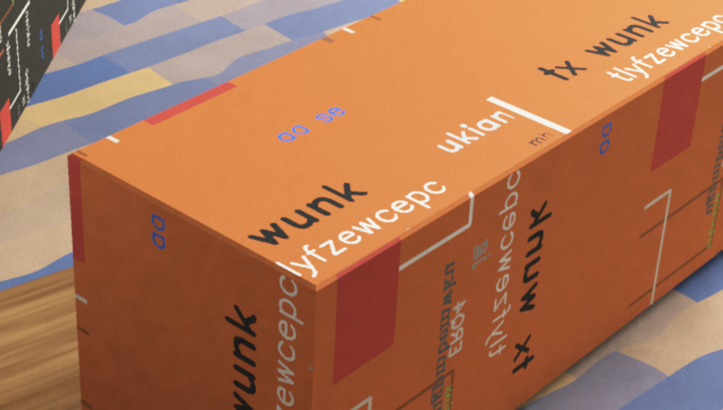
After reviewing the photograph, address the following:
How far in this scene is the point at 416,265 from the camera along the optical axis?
1.119ft

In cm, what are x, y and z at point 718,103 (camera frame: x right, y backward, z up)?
(9.3, -42.8, 2.6)

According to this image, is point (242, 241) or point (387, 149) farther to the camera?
point (387, 149)

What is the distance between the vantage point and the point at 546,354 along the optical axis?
406 mm

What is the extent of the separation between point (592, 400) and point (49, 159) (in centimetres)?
18.7

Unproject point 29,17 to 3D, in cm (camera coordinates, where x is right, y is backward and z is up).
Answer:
(-10.5, -52.1, 5.9)

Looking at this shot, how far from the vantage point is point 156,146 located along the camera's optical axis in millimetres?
359

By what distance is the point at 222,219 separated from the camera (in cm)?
33.5

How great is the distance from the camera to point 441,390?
1.216ft

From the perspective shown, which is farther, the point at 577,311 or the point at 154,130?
the point at 577,311

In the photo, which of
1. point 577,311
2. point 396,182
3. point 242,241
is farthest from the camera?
point 577,311

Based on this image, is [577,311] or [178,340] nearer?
[178,340]

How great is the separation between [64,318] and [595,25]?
156 millimetres

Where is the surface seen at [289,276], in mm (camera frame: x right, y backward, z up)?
(-14, -320, -14)

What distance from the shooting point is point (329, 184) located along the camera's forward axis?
349 millimetres

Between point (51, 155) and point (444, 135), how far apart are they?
6.90 inches

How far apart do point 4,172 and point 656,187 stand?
0.644ft

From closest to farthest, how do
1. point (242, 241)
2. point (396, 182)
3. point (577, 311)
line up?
point (242, 241)
point (396, 182)
point (577, 311)

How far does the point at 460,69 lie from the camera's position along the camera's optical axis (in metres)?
0.396

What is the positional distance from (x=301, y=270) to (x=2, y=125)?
0.209 metres

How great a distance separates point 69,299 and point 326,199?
0.119m

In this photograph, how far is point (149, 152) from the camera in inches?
14.03

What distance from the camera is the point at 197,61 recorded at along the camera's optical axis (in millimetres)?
560
